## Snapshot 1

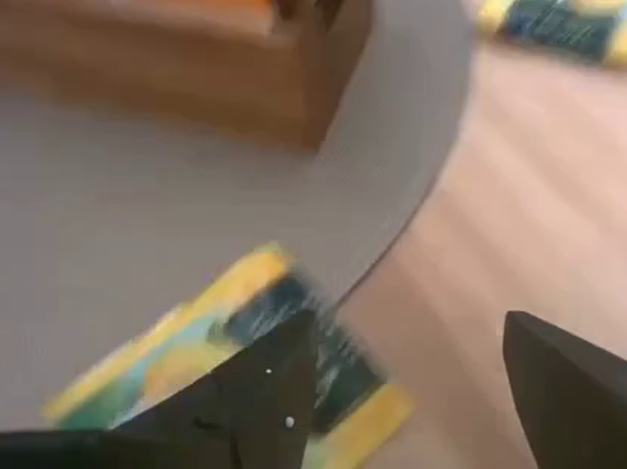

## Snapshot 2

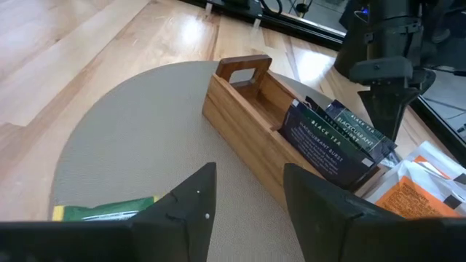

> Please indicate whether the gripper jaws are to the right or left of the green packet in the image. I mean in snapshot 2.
right
